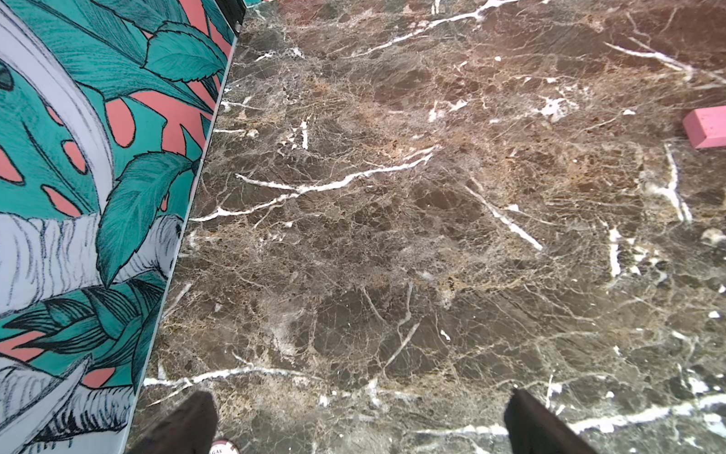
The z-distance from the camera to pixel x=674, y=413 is 21 centimetres.
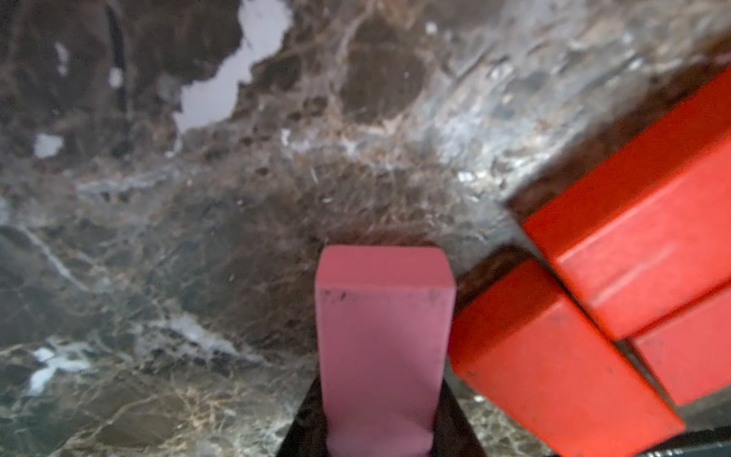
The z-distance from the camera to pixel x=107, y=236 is 8 centimetres.
